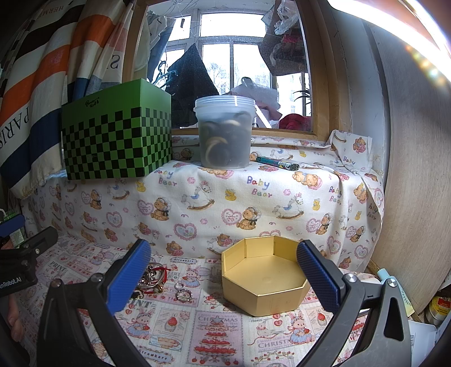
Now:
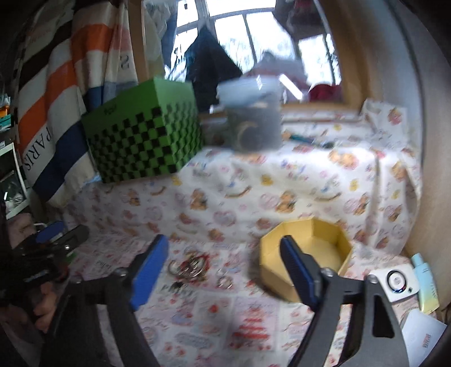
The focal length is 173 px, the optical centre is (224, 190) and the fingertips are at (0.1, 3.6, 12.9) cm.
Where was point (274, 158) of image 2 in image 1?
[240, 174]
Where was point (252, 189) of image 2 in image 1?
[216, 203]
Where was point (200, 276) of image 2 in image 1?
[157, 287]
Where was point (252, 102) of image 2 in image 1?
[226, 118]
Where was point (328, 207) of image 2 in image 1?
[291, 226]
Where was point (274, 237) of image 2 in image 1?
[236, 252]
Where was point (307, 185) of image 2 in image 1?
[271, 202]
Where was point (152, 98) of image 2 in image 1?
[135, 97]
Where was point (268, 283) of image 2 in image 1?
[231, 297]
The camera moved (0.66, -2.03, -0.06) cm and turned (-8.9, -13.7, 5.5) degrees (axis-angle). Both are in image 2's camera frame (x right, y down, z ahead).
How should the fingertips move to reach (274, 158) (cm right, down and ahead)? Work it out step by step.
Same point in image 1: (240, 174)
Lens distortion: small
Corrected for the turn = (240, 174) rotated by (8.9, 13.7, -5.5) degrees = (281, 141)
Disparity in y = 141 - 158 = -17 px
Pixels from centre = 141 - 190 = -49 px
Depth = (focal length * move down - pixels from centre * move ahead) / disparity = (173 * (-2.03) - (-49) * (-0.06)) / (-17) = (-351.19 - 2.94) / (-17) = -354.13 / (-17) = 20.8 cm
Right of the camera ≈ 6.3 cm
Down from the camera ≈ -4.0 cm
Offset = (right, down, depth) - fingertips = (6.3, -4.0, 20.8) - (0.1, 3.6, 12.9) = (6.2, -7.6, 7.9) cm
Would closing now pinch that exact spot? no
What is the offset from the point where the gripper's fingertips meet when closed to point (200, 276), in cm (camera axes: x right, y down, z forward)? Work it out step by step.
Same point in image 1: (157, 287)
Lens distortion: too large to triangulate
Depth by eye ≈ 23.2 cm
Right of the camera ≈ -3.5 cm
Down from the camera ≈ 12.6 cm
Offset = (right, down, depth) - fingertips = (-3.5, 12.6, 23.2) - (0.1, 3.6, 12.9) = (-3.6, 9.0, 10.3) cm
Would closing now pinch that exact spot? no
